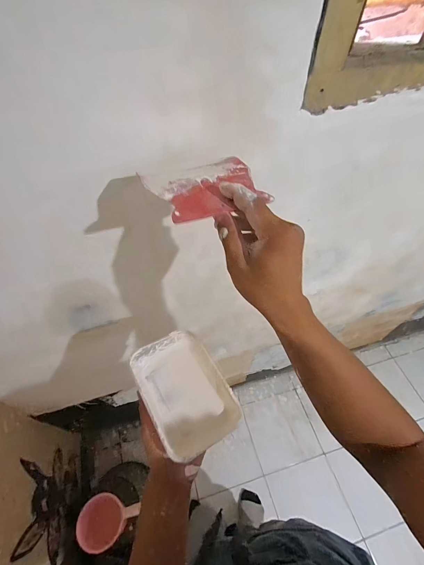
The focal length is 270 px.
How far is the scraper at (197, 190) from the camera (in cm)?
29.2
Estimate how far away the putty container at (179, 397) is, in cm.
41.3
